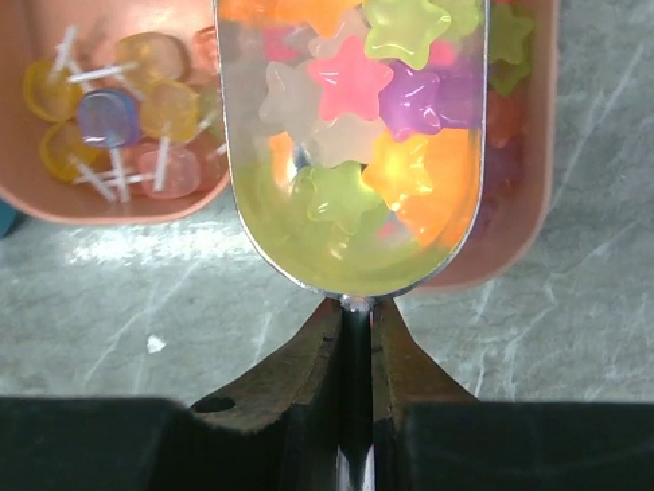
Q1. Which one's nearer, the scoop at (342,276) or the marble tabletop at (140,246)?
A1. The scoop, by the look of it.

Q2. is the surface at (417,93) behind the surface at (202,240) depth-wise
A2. no

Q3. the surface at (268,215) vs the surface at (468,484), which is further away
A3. The surface at (268,215) is farther.

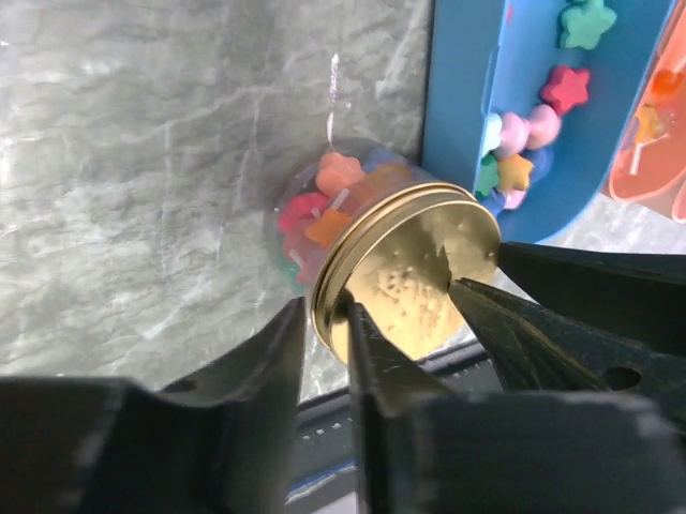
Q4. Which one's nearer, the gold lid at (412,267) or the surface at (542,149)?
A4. The gold lid at (412,267), by the look of it.

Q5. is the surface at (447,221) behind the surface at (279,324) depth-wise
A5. yes

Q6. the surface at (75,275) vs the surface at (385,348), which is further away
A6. The surface at (75,275) is farther.

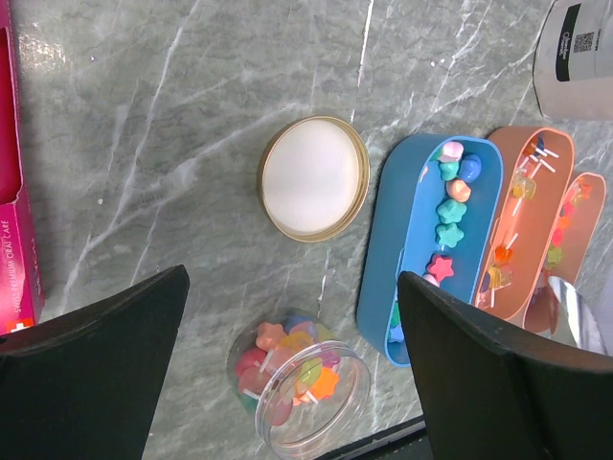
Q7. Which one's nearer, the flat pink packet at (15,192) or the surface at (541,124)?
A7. The flat pink packet at (15,192), by the look of it.

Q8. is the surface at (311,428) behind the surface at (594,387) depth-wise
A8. yes

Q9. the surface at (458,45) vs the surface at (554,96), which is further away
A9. The surface at (554,96) is farther.

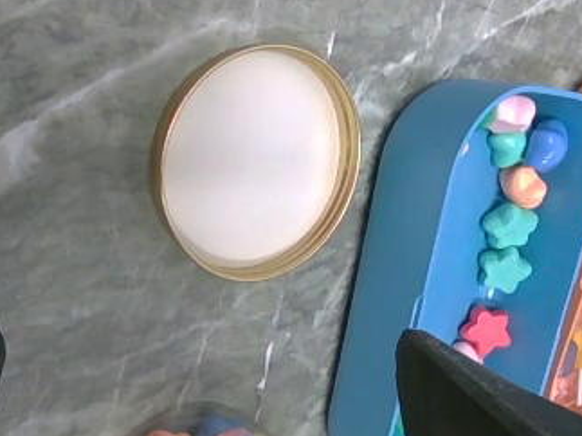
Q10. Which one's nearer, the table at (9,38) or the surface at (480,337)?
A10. The table at (9,38), by the look of it.

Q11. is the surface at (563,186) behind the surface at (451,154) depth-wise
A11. yes

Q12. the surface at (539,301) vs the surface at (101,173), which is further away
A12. The surface at (539,301) is farther.

